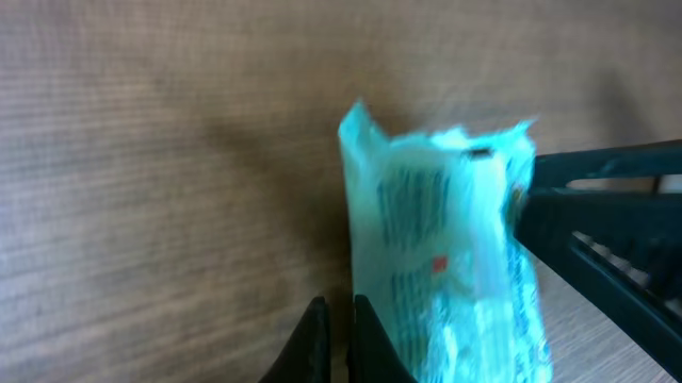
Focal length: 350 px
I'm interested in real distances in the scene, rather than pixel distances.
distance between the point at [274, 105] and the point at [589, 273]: 4.1in
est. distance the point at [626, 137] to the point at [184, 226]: 10.4in
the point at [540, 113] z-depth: 7.1in
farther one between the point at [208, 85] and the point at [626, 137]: the point at [626, 137]
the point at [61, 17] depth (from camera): 3.4in
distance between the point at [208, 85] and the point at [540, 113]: 6.4in
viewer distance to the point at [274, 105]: 4.4in
